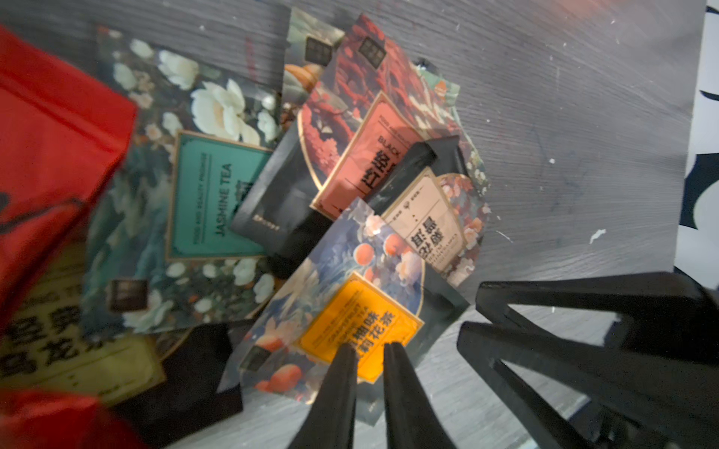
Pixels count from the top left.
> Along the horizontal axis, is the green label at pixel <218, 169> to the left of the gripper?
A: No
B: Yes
B
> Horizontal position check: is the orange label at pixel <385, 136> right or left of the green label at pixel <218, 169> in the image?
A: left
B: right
B
